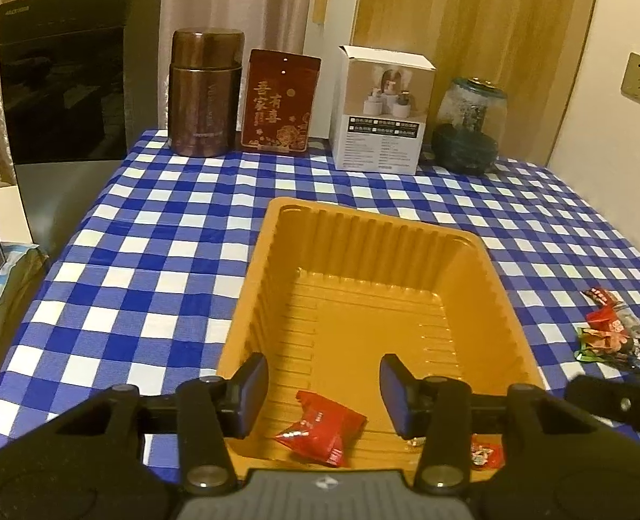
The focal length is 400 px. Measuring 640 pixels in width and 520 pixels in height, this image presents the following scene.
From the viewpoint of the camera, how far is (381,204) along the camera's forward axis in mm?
545

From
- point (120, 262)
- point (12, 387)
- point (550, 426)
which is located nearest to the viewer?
point (550, 426)

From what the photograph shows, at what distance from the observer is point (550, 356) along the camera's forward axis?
34.2 centimetres

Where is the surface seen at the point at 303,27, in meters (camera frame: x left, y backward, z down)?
(0.066, -1.319, -0.875)

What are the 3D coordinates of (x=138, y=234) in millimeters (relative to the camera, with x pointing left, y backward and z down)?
(200, -410, -29)

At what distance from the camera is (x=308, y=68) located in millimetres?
547

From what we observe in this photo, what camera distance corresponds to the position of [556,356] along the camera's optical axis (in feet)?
1.126

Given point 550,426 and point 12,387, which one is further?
point 12,387

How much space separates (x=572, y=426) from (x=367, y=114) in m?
0.561

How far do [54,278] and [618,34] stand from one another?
1.005 m

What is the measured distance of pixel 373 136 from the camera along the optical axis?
1.938 ft

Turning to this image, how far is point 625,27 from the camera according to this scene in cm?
51.2

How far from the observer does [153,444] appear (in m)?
0.226

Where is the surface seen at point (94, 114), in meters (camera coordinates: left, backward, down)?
(0.459, -0.684, -0.298)

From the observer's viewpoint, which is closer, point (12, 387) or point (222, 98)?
point (12, 387)

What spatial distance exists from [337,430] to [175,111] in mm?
517

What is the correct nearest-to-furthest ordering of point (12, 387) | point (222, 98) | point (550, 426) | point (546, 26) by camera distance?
point (550, 426) → point (12, 387) → point (222, 98) → point (546, 26)

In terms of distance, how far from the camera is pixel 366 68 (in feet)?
1.727

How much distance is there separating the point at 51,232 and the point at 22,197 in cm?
12.0

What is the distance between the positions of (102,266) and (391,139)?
450mm

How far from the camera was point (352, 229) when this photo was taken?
38.6 centimetres

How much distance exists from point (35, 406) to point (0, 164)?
1847 millimetres
